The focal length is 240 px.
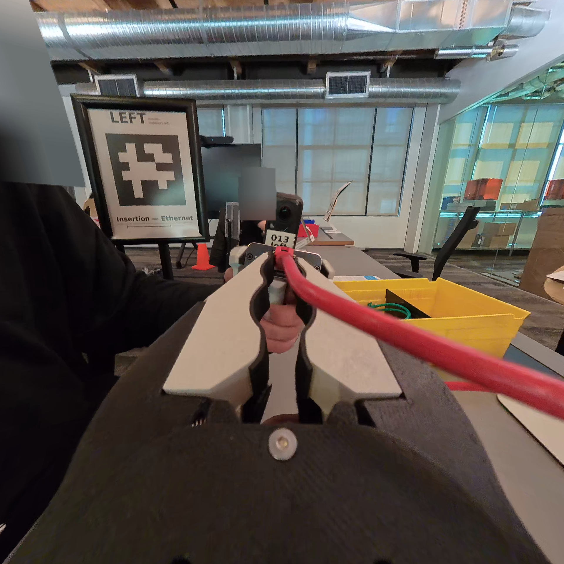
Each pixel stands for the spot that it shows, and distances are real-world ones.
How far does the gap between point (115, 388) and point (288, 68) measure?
539.4cm

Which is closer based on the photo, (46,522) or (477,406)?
(46,522)

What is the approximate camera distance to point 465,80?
3711 millimetres

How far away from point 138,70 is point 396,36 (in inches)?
156.68

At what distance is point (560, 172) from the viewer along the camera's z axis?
4288 millimetres

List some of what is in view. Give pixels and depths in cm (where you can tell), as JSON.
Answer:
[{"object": "green cord", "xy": [390, 308]}, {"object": "bin", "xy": [473, 308], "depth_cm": 50.2}, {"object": "easel", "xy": [143, 171], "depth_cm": 54.4}]

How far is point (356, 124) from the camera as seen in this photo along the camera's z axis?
468.6 cm

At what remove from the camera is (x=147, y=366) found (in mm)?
69

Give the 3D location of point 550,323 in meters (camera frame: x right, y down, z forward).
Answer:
(2.355, 0.367, 2.072)

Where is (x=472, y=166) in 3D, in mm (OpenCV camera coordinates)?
(3658, -2208, 4543)

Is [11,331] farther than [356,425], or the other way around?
[11,331]

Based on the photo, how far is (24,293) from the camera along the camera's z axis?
0.279 m

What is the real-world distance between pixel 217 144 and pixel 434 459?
4.181 meters

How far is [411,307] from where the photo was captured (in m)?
0.492

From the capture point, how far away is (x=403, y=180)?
4949mm

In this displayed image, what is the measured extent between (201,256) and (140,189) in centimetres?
336.6

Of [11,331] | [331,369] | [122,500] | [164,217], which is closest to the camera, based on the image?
[122,500]

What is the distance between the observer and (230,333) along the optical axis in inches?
3.18
